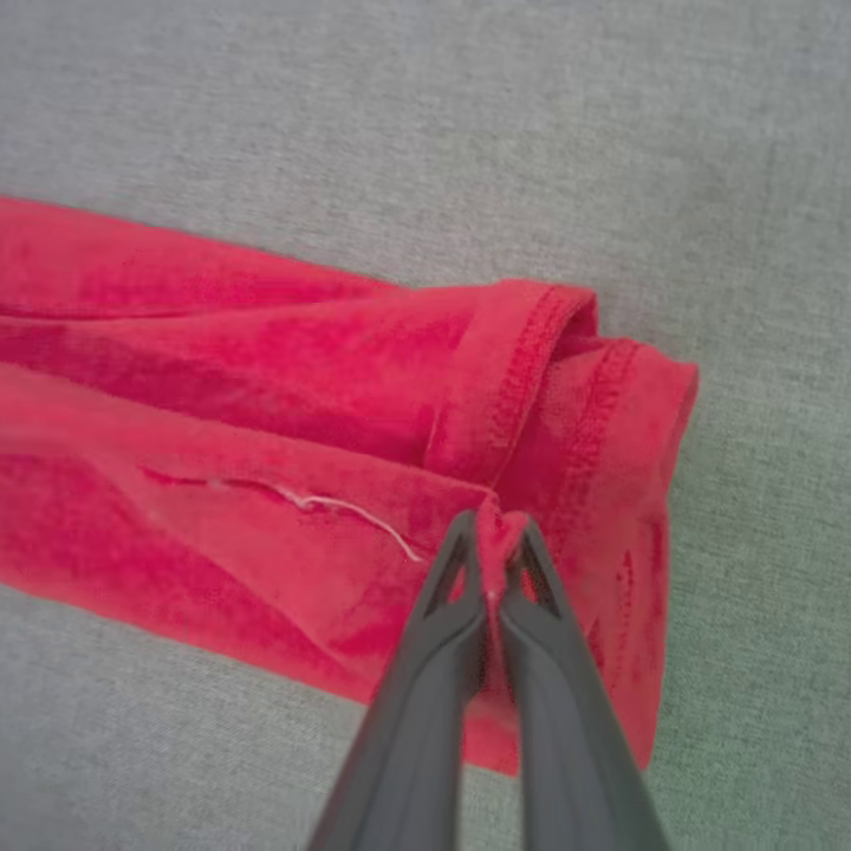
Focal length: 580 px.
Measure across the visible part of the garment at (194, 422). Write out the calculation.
Real size ~ 10.5 cm
Edges: (157, 633), (227, 245)
Size in the image = sqrt((227 - 157)**2 + (633 - 245)**2) = 394 px
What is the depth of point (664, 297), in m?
0.148
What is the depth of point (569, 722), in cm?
6.2
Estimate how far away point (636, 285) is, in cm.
14.9
